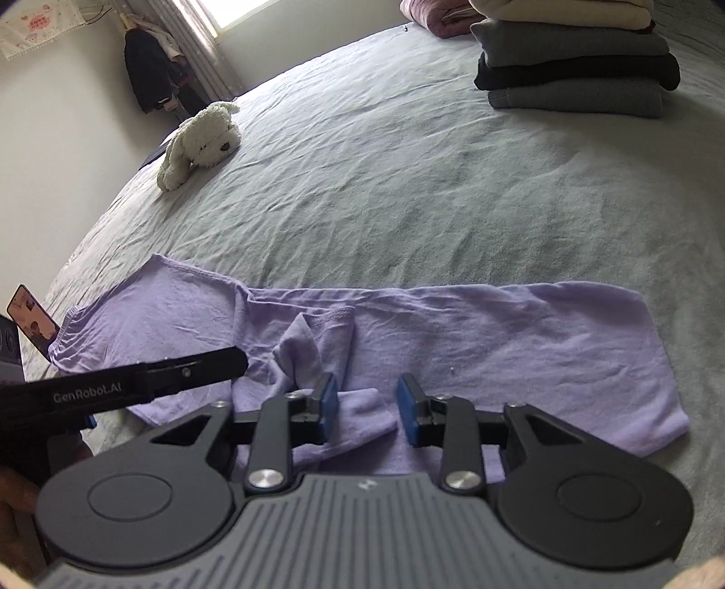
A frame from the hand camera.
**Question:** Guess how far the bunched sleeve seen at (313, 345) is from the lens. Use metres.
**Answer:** 0.184

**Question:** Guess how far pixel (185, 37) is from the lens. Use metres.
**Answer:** 1.674

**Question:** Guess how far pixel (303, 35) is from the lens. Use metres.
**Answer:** 1.860

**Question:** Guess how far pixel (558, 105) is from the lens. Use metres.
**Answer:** 0.259

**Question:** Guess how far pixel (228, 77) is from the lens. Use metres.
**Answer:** 2.039

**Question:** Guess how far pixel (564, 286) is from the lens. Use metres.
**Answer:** 0.149

